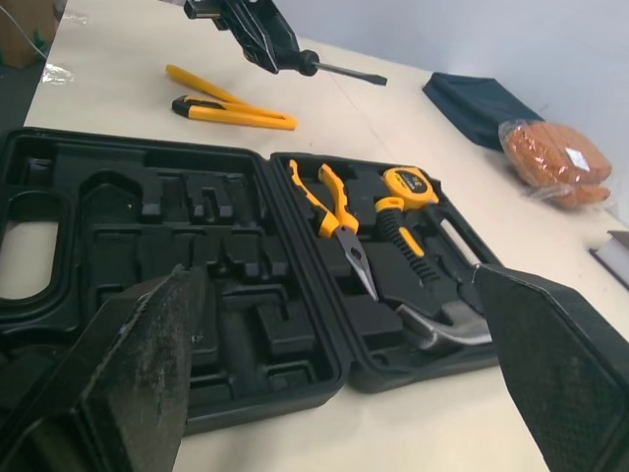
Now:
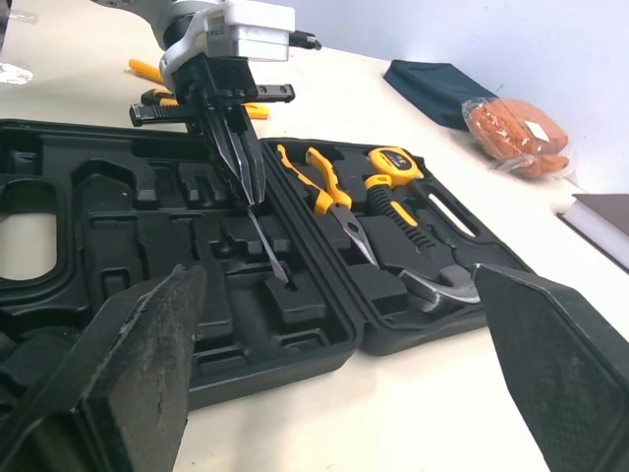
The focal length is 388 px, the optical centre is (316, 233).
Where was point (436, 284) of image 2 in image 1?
[435, 322]
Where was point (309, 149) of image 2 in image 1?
[322, 166]
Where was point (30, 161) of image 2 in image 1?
[45, 168]
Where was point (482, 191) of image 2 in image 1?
[508, 219]
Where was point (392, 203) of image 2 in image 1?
[401, 229]
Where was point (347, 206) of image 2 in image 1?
[353, 229]
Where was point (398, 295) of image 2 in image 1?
[393, 332]
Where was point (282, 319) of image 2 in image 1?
[270, 349]
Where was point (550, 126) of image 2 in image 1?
[593, 154]
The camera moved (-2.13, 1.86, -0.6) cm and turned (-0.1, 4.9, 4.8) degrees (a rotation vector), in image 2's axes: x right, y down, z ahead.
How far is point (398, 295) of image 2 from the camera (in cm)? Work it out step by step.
In image 1: (393, 332)
Lens distortion: small
Without the rotation = (393, 332) rotated by (0.1, -4.9, -4.8) degrees = (367, 325)
Parallax in x = 367 - 398 = -31 px
Pixels from centre = 367 - 316 = 51 px
Depth = (focal length * move right - pixels from centre * move ahead) / parallax = (388 * (-2.13) - 51 * (-0.6)) / (-31) = (-826.44 - (-30.6)) / (-31) = -795.84 / (-31) = 25.7 cm
